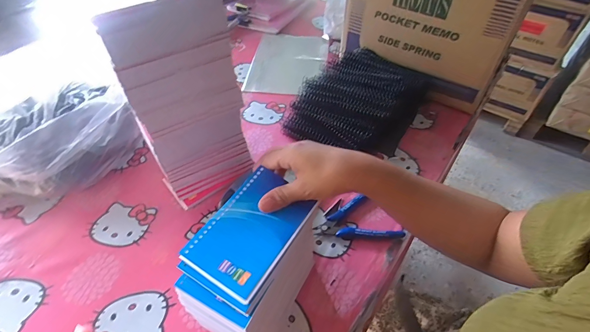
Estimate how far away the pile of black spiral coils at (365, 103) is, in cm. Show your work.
Endpoints: (304, 82), (407, 129)
True span ≈ 21.0 cm
Apparent span = sqrt((407 - 304)^2 + (129 - 82)^2) = 113 px
Focal length ≈ 330 px
Distance from the camera = focal length * true span / apparent span = 330 * 21.0 / 113 = 61.3 cm
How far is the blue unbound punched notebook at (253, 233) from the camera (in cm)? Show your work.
Endpoints: (284, 180), (210, 281)
True span ≈ 12.9 cm
Apparent span = sqrt((284 - 210)^2 + (281 - 180)^2) = 125 px
Distance from the camera = focal length * true span / apparent span = 330 * 12.9 / 125 = 34.1 cm
